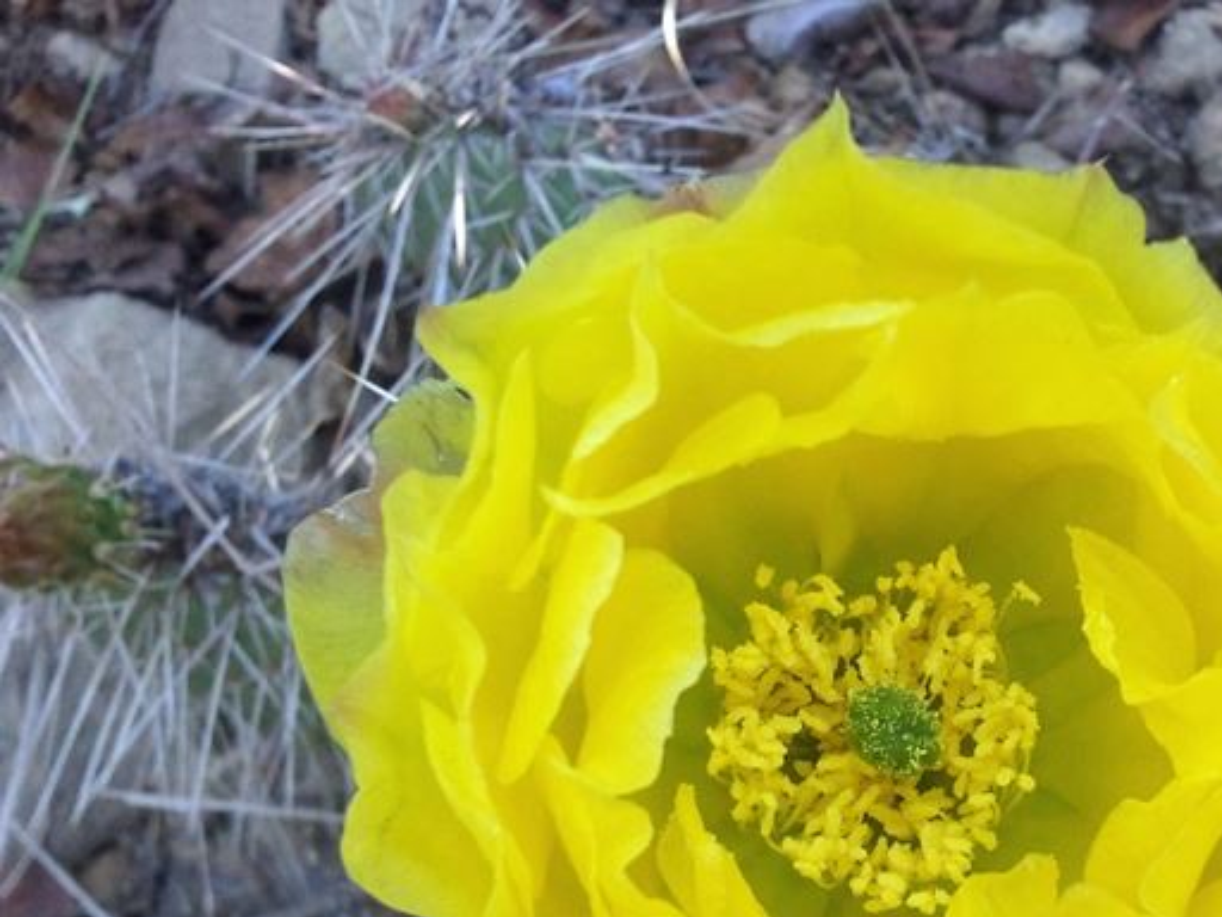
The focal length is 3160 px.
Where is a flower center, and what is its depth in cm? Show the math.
Position in the image: (877, 729)
Edges: (877, 581), (886, 911)
Span in the image = sqrt((886 - 877)**2 + (911 - 581)**2) = 330 px
Actual span ~ 2.4 cm
Depth = focal length * actual span / span in the image = 3160 * 2.4 / 330 = 23.0 cm
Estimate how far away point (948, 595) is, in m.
0.23
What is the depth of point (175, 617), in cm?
24.4
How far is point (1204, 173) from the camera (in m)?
0.30
